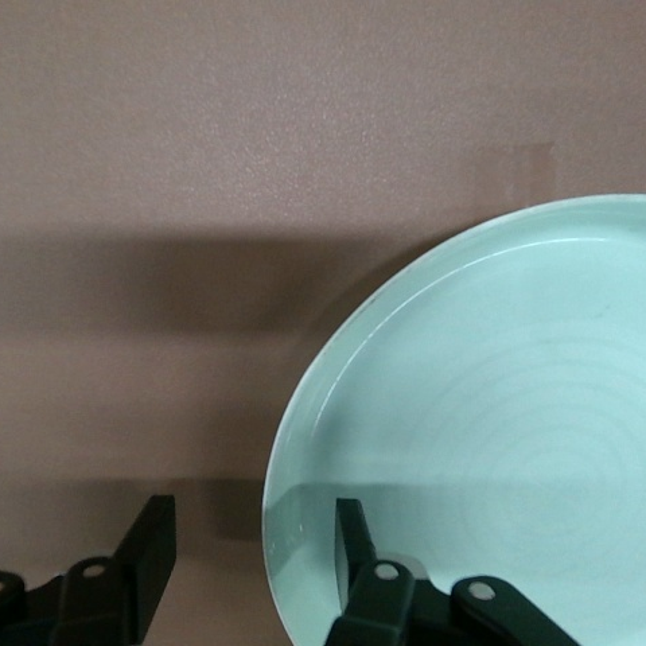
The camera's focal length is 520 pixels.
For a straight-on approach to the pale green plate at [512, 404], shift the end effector 79 mm right and 39 mm up.
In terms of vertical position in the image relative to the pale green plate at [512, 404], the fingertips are further down.
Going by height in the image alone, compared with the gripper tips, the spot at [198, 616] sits lower.
